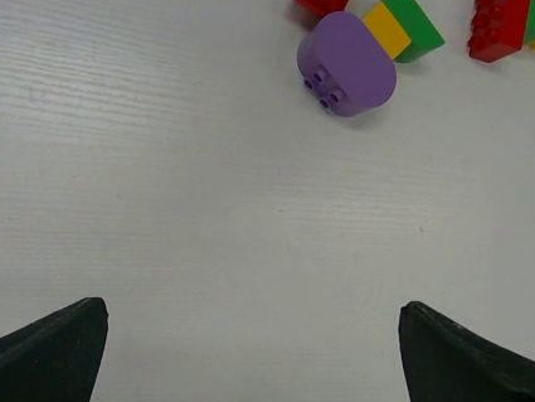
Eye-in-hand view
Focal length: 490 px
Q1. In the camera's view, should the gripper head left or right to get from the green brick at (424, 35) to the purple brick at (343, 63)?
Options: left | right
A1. left

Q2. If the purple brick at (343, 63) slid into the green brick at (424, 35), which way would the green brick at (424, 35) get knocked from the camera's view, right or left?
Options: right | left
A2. right

